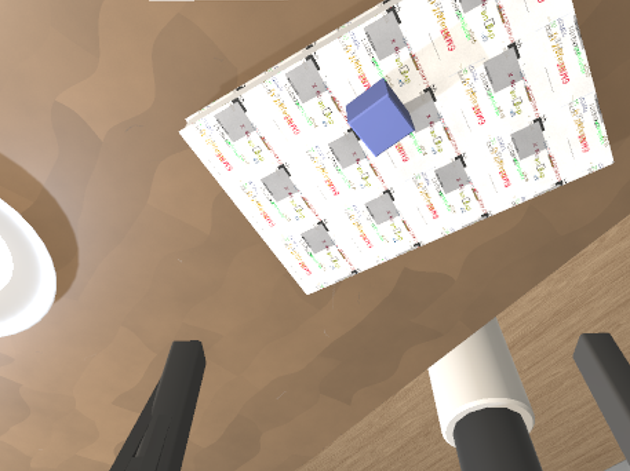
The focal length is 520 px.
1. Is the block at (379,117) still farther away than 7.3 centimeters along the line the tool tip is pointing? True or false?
True.
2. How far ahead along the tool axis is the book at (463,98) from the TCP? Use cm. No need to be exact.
About 20 centimeters.
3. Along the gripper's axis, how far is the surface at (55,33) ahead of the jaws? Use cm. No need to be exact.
About 22 centimeters.
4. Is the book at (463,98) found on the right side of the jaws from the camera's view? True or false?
True.
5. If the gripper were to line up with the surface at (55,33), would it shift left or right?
Left.
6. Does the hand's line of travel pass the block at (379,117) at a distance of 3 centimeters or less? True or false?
True.
